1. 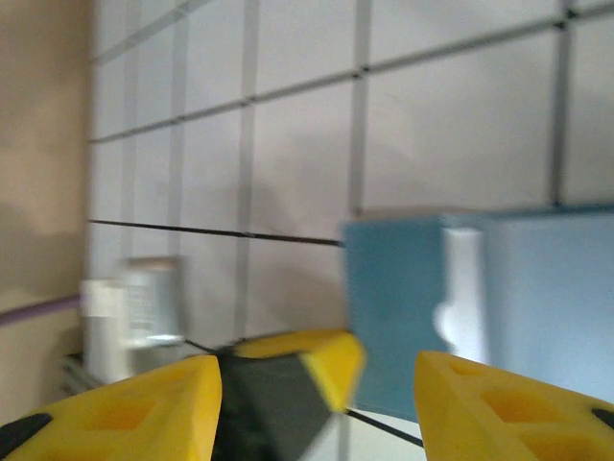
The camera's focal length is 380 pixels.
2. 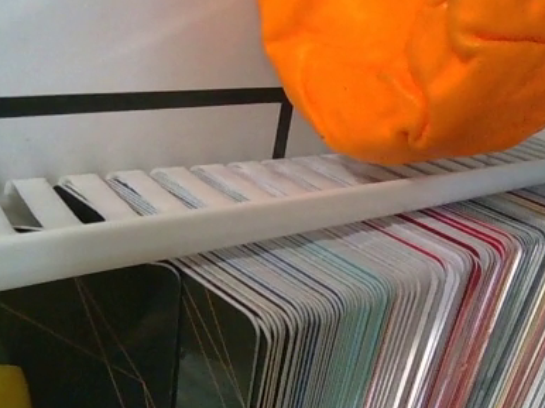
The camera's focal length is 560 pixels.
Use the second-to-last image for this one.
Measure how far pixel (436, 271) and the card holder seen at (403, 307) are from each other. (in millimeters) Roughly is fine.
26 millimeters.
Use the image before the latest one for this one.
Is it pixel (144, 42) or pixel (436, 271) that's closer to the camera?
Pixel (436, 271).
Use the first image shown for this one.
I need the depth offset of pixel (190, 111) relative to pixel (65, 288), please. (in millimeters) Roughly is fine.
-208 millimeters.
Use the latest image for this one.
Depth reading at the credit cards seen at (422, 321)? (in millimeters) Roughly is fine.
104 millimeters.
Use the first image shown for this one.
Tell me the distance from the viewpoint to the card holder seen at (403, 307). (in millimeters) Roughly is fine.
197 millimeters.
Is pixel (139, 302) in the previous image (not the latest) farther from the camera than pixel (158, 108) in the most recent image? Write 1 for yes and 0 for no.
1
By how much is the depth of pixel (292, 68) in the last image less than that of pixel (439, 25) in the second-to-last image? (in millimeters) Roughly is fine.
78 millimeters.
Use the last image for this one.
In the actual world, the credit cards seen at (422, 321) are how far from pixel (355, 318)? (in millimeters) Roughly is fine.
21 millimeters.
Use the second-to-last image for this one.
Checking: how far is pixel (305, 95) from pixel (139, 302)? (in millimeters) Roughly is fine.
162 millimeters.
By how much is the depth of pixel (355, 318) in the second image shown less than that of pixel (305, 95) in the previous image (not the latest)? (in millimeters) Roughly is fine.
158 millimeters.
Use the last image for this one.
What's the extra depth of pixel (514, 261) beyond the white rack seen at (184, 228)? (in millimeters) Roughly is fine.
36 millimeters.
